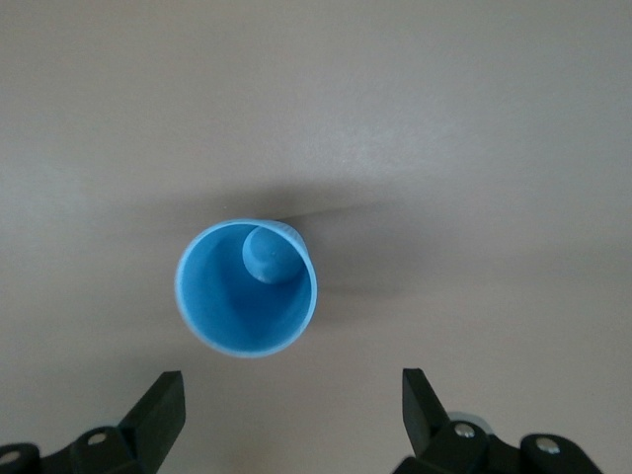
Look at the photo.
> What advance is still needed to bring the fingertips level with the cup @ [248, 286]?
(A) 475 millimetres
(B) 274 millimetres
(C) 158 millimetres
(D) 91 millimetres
C
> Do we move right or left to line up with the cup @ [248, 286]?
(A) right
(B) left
B
